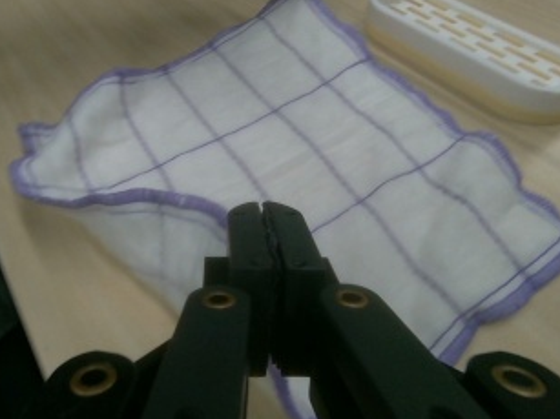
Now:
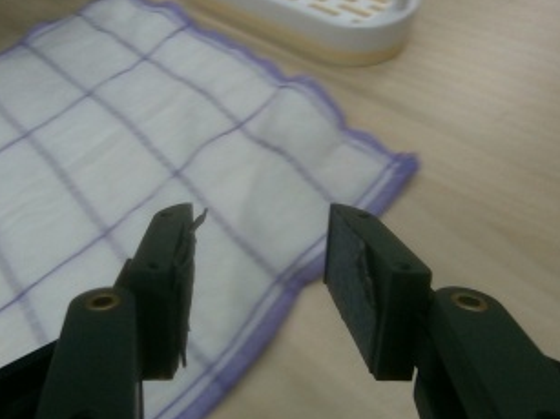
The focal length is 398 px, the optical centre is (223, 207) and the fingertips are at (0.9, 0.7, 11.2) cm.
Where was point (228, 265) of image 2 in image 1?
[410, 293]
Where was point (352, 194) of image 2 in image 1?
[530, 252]
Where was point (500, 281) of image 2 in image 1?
out of view
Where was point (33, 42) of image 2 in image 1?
[221, 47]
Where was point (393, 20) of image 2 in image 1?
out of view
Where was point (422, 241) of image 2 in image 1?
out of view
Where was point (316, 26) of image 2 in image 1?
[496, 80]
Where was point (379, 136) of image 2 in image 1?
[555, 201]
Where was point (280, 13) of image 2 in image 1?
[458, 61]
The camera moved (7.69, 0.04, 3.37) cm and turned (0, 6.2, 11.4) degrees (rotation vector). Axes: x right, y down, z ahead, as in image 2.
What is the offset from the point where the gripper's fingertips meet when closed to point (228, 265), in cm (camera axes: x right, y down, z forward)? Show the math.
Same point in image 1: (410, 293)
Lens distortion: small
Without the rotation = (410, 293) rotated by (0, -6.2, -11.4) degrees = (372, 256)
Shift in x = 372 − 228 = 144 px
Pixels from centre = 372 − 223 = 149 px
Depth = (focal length × move right − pixels from centre × move ahead) / shift = (398 × 7.69 − 149 × 3.37) / 144 = (3060.62 − 502.13) / 144 = 2558.49 / 144 = 17.8 cm
Right of the camera = (x − centre x) × depth / focal length = (228 − 223) × 17.8 / 398 = 0.2 cm
Down from the camera = (y − centre y) × depth / focal length = (265 − 207) × 17.8 / 398 = 2.6 cm
From the fingertips = (right, down, depth) − fingertips = (0.2, 2.6, 17.8) − (0.9, 0.7, 11.2) = (-0.7, 1.9, 6.6) cm
Would the fingertips close on that exact spot? no
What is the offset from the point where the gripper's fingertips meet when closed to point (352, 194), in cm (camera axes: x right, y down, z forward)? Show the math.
Same point in image 1: (530, 252)
Lens distortion: small
Without the rotation = (530, 252) rotated by (0, -6.2, -11.4) degrees = (469, 196)
Shift in x = 469 − 352 = 117 px
Pixels from centre = 469 − 223 = 246 px
Depth = (focal length × move right − pixels from centre × move ahead) / shift = (398 × 7.69 − 246 × 3.37) / 117 = (3060.62 − 829.02) / 117 = 2231.6 / 117 = 19.1 cm
Right of the camera = (x − centre x) × depth / focal length = (352 − 223) × 19.1 / 398 = 6.2 cm
Down from the camera = (y − centre y) × depth / focal length = (194 − 207) × 19.1 / 398 = -0.6 cm
From the fingertips = (right, down, depth) − fingertips = (6.2, -0.6, 19.1) − (0.9, 0.7, 11.2) = (5.3, -1.3, 7.9) cm
Would the fingertips close on that exact spot? no
